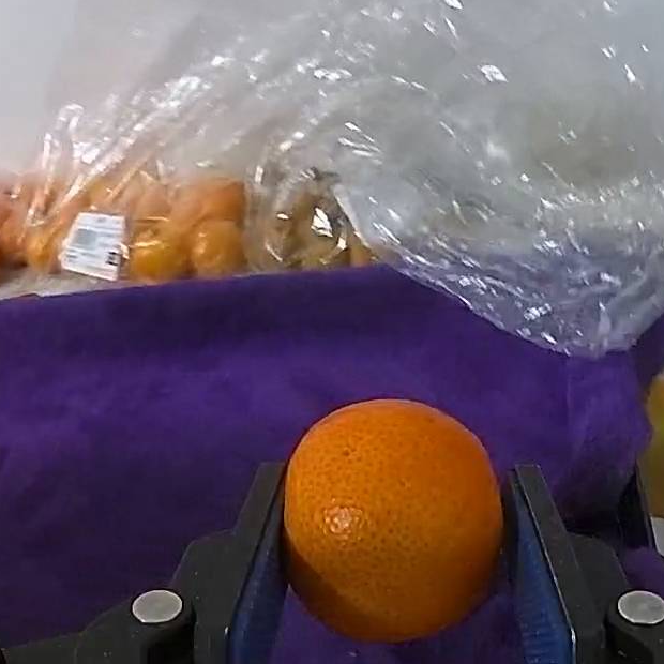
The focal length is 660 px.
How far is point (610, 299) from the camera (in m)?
0.217
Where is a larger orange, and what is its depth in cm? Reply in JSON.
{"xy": [392, 515], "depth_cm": 9.5}
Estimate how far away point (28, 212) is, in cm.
39.9
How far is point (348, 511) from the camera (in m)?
0.096
